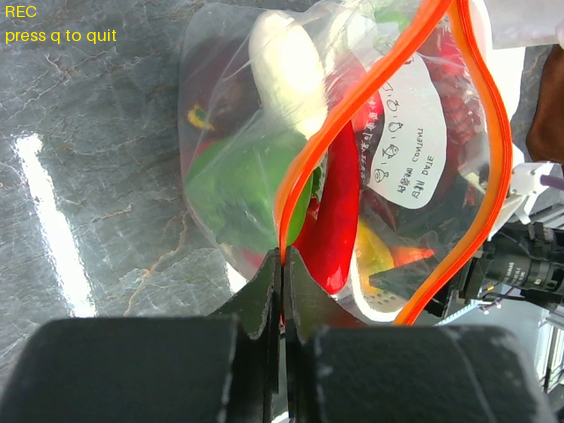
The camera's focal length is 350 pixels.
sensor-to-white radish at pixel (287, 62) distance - 23 cm
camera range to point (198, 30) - 31 cm
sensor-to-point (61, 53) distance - 27 cm
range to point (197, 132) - 32 cm
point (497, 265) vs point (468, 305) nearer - Point (497, 265)
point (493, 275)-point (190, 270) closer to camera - Point (493, 275)
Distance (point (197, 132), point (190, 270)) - 14 cm
